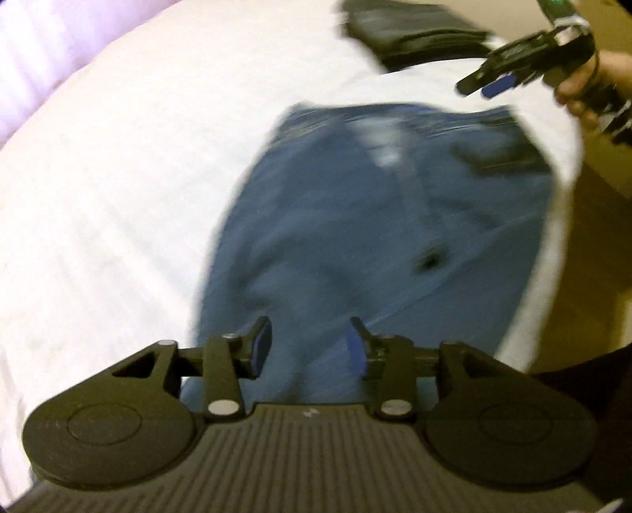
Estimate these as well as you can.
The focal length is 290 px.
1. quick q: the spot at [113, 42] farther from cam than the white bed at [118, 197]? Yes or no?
Yes.
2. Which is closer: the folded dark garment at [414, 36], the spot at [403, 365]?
The spot at [403, 365].
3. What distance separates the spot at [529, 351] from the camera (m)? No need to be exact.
0.25 m.
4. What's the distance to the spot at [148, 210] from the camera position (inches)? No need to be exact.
15 in.
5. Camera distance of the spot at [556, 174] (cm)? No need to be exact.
35 cm.
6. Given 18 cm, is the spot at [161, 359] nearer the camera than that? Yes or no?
Yes.
